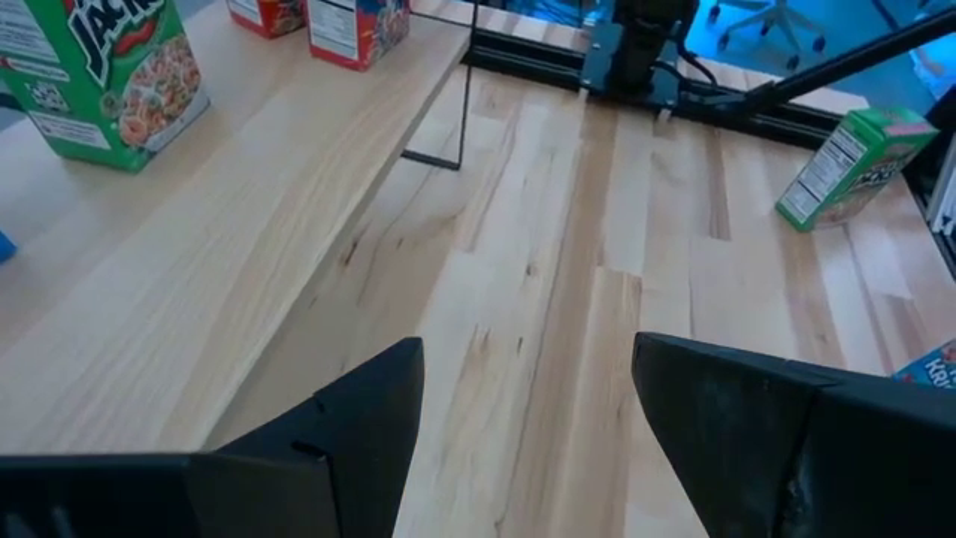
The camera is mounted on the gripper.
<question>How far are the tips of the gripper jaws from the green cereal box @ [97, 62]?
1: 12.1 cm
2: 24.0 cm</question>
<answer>2</answer>
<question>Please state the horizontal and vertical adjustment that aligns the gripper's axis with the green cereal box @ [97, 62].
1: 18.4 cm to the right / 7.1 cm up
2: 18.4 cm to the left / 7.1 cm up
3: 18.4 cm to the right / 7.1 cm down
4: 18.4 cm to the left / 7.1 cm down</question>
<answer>2</answer>
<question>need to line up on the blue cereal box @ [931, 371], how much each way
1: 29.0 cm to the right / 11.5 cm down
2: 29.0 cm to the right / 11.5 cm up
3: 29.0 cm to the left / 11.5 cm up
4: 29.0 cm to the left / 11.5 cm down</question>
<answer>1</answer>
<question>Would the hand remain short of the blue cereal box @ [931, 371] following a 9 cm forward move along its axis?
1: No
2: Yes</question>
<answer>2</answer>
